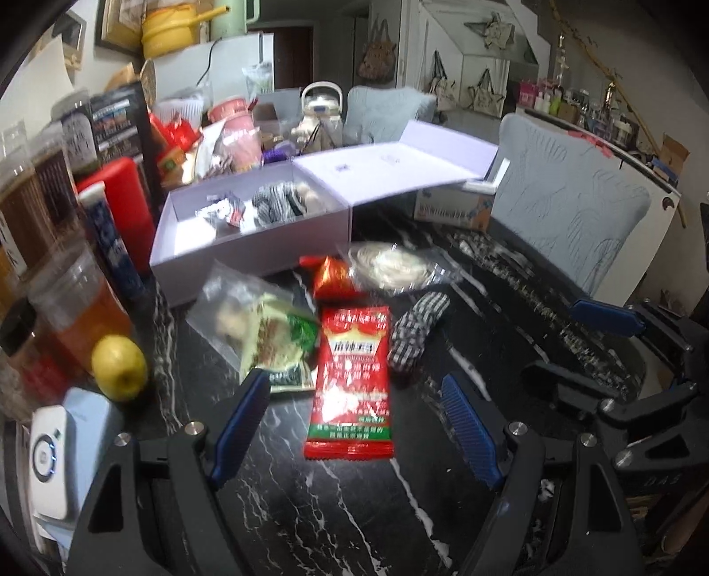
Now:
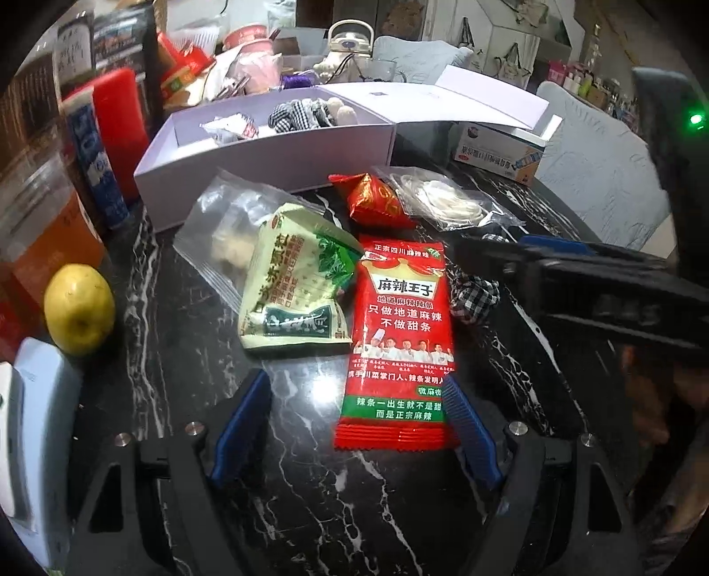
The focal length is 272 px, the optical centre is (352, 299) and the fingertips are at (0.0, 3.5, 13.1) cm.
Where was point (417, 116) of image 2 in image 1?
[370, 193]
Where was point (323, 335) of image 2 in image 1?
[296, 385]
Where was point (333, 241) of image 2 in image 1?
[299, 319]
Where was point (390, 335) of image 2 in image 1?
[341, 383]
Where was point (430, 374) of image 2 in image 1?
[368, 408]
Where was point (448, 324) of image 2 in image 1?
[385, 372]
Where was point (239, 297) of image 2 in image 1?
[238, 360]
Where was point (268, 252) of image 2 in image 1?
[255, 330]
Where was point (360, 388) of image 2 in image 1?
[320, 418]
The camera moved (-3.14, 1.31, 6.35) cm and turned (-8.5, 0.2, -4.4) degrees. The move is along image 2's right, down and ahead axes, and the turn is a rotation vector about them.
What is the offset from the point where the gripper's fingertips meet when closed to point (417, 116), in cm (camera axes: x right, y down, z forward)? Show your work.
In image 1: (370, 193)
Lens distortion: too large to triangulate
Depth by eye ~ 21.4 cm
Right of the camera ~ 6.3 cm
Down from the camera ~ -17.7 cm
From the fingertips = (right, down, depth) - fingertips = (6.3, -17.7, 21.4) - (0.0, 3.5, 13.1) = (6.3, -21.2, 8.3) cm
Would closing now pinch that exact spot? no
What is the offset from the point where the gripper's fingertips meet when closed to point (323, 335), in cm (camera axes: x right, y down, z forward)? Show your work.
In image 1: (296, 385)
Lens distortion: too large to triangulate
Depth by eye ~ 13.3 cm
Right of the camera = (x - centre x) * depth / focal length = (323 - 352) * 13.3 / 272 = -1.4 cm
Down from the camera = (y - centre y) * depth / focal length = (335 - 299) * 13.3 / 272 = 1.8 cm
From the fingertips = (right, down, depth) - fingertips = (-1.4, 1.8, 13.3) - (0.0, 3.5, 13.1) = (-1.4, -1.7, 0.2) cm
Would closing now pinch that exact spot? maybe
